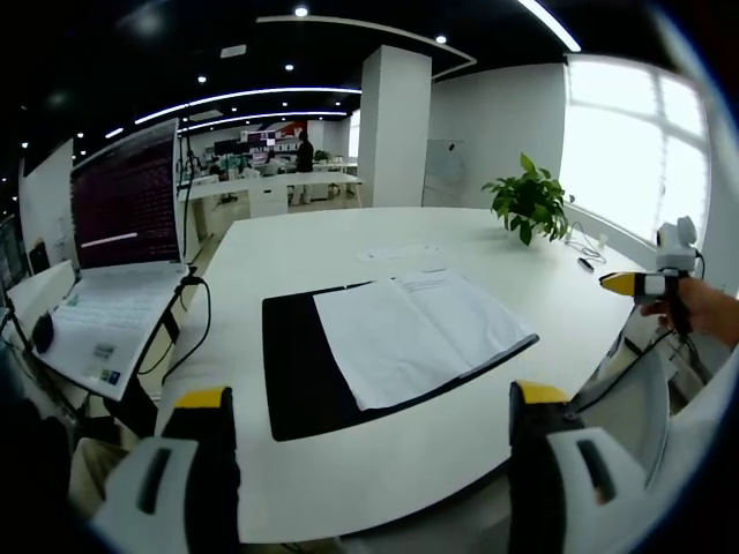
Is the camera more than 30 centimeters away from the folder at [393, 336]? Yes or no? yes
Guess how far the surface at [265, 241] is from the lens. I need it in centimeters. 78.2 centimeters
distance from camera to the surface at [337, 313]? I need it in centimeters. 46.0 centimeters
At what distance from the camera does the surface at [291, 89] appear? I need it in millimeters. 3640 millimeters
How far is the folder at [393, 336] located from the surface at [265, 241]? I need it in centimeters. 59.9 centimeters
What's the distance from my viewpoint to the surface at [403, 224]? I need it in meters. 1.007 meters
